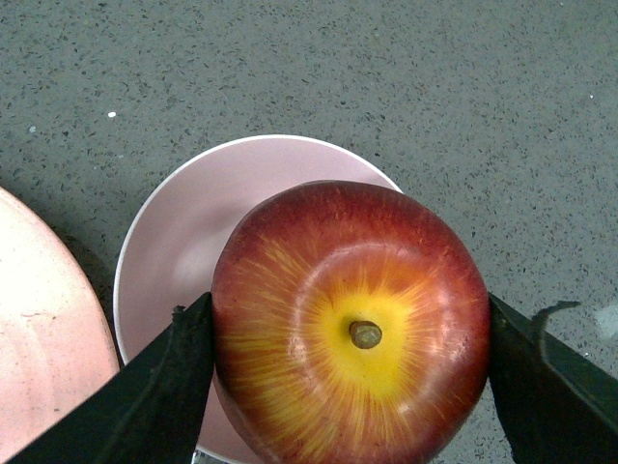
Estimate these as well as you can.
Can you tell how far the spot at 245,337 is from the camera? It's 8cm away.
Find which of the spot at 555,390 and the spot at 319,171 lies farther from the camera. the spot at 319,171
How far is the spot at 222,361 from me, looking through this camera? Roughly 9cm from the viewpoint.
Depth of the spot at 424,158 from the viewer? I'd estimate 22cm.
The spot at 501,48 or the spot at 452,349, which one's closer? The nearer one is the spot at 452,349.
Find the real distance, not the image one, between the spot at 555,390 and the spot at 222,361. 7cm or so.
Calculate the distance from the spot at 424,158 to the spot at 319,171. Just about 9cm.
